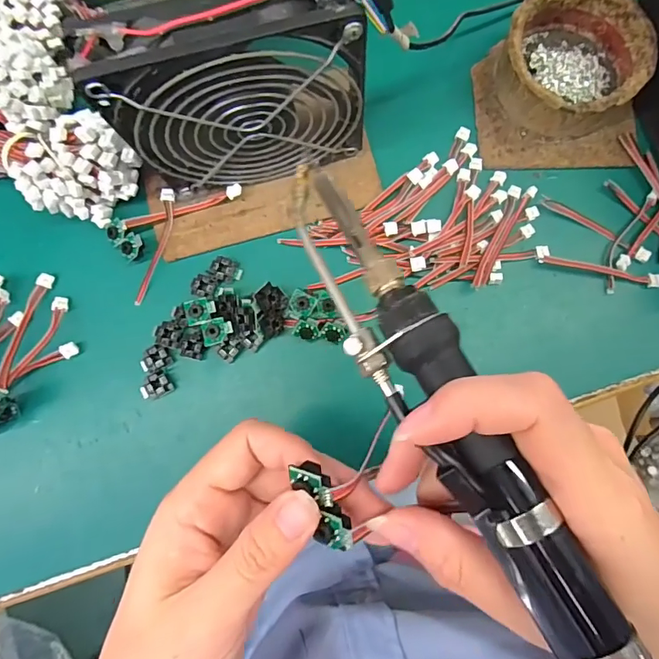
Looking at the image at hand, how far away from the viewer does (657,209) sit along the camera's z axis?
10.98 inches

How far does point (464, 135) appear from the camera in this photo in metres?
0.292

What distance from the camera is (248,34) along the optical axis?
17.6 cm

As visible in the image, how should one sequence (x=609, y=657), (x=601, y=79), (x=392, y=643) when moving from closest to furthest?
(x=609, y=657)
(x=392, y=643)
(x=601, y=79)

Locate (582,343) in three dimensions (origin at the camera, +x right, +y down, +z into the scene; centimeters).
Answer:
(15.5, 0.8, 27.9)

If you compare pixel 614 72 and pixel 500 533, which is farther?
pixel 614 72

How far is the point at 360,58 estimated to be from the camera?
205 millimetres

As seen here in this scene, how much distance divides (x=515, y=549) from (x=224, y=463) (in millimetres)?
103

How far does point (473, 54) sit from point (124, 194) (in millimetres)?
243

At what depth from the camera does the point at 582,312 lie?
28.0cm

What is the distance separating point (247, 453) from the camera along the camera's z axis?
180 millimetres

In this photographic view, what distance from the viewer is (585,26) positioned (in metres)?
0.285

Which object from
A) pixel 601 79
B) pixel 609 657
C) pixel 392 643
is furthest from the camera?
pixel 601 79

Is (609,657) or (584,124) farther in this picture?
(584,124)

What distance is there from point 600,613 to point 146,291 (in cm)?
27.0

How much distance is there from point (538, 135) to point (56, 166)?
290mm

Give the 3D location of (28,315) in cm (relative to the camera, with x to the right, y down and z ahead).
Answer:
(-18.0, -1.0, 29.1)

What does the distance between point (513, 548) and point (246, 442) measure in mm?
98

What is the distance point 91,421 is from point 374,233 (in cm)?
20.5

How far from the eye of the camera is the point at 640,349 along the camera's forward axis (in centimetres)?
27.9

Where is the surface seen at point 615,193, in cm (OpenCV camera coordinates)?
(18.3, -8.7, 28.3)

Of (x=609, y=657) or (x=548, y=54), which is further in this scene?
(x=548, y=54)

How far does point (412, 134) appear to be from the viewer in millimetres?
297
